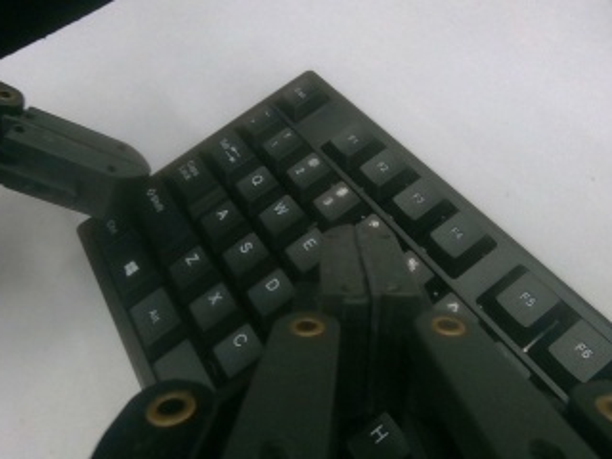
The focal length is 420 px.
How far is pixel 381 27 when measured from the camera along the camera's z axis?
0.230 m

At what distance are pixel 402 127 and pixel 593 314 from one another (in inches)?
4.36

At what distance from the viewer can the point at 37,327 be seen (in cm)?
17.7

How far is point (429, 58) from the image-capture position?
0.211 metres

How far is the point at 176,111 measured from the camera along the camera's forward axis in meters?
0.229

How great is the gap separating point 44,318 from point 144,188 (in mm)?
70

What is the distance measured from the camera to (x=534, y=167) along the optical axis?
0.550 feet

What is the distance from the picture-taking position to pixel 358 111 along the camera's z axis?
17.5cm

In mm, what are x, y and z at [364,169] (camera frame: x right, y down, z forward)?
(22, -23, 156)

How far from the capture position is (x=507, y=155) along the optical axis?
173 millimetres

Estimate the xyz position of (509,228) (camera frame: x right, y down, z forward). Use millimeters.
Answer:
(78, 0, 157)

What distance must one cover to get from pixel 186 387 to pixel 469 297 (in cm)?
9.8

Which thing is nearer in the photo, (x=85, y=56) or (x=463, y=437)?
(x=463, y=437)

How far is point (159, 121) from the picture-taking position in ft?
0.746

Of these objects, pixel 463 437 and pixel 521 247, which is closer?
pixel 463 437

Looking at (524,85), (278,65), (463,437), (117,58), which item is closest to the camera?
(463,437)

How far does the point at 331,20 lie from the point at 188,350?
200 mm
